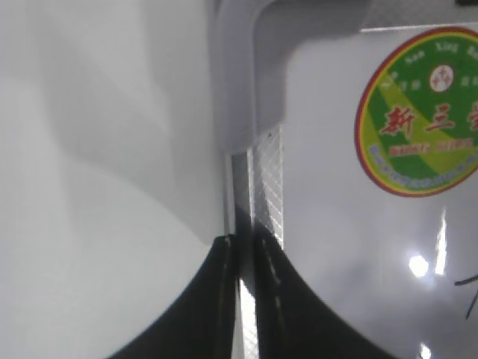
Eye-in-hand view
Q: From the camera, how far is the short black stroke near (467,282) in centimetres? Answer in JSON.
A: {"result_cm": 15.1}
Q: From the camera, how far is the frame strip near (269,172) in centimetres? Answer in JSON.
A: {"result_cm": 11.8}
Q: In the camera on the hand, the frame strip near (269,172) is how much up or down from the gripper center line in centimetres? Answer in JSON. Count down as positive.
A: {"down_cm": -3.2}
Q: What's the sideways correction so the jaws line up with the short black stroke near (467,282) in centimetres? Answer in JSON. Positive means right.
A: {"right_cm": 9.0}
